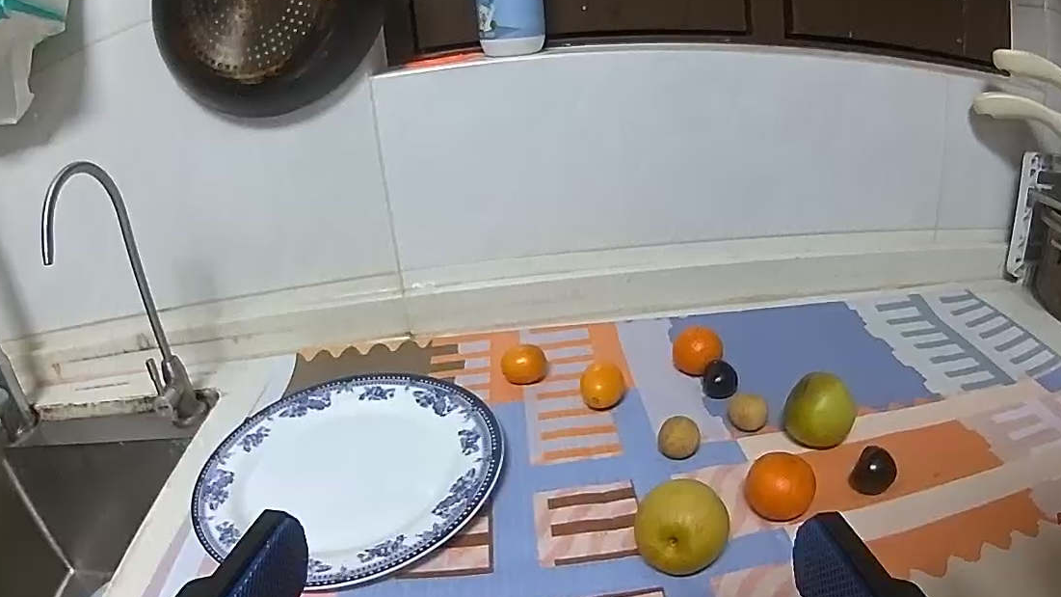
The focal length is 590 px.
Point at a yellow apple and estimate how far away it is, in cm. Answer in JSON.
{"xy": [679, 527], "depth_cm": 27.0}
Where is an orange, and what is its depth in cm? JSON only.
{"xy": [698, 349], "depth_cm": 44.2}
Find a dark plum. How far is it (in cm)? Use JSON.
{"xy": [872, 469], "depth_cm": 30.9}
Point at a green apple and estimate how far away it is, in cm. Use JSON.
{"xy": [820, 409], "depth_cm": 34.3}
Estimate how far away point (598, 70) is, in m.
0.469
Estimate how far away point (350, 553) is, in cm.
30.3
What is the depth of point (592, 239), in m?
0.543
